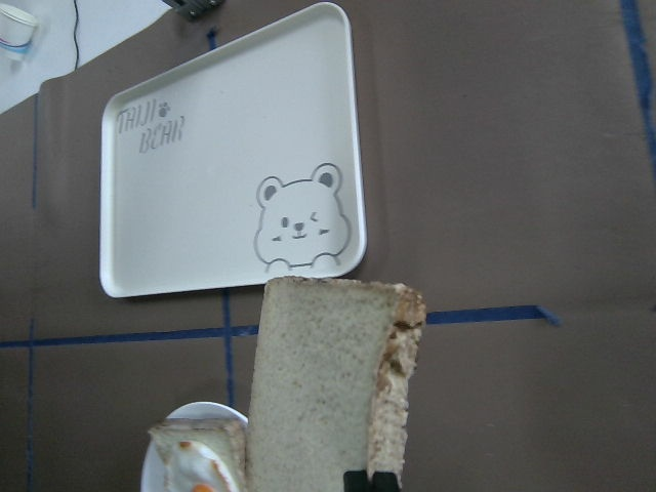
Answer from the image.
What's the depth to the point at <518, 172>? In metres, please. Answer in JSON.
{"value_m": 0.360}

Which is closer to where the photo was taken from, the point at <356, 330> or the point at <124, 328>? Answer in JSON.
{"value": "point at <356, 330>"}

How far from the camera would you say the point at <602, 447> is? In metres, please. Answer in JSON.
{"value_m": 0.312}

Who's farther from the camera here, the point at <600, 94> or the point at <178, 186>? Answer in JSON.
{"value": "point at <178, 186>"}

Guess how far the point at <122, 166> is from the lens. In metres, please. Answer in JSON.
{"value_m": 0.627}

